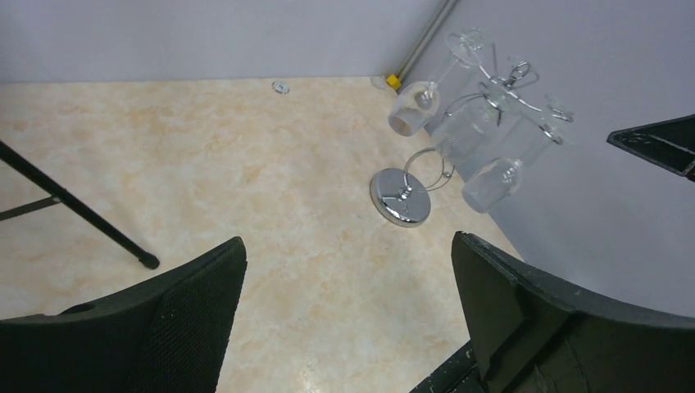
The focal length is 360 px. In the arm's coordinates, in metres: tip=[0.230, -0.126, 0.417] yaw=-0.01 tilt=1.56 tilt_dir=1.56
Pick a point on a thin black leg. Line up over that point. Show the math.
Thin black leg: pixel (11, 157)
Spot straight below the gripper: below the image
Offset right in the image ≈ -0.244 m
Offset up in the image ≈ 0.149 m
Image right, in the arm's axes = (cos(yaw), sin(yaw)) = (cos(-0.01), sin(-0.01)) = (1.000, -0.010)
Image up, in the arm's axes = (-sin(yaw), cos(yaw)) = (0.010, 1.000)
Move = offset right · image right + offset up · image up = -0.244 · (1.000, -0.010) + 0.149 · (0.010, 1.000) = (-0.243, 0.151) m
Goal = tip + move = (0.230, -0.126) + (-0.243, 0.151) = (-0.013, 0.025) m
Distance to move = √((-0.243)² + 0.151²) = 0.286 m
Already lined up (within 0.02 m)? 0.286 ≥ 0.02, so no
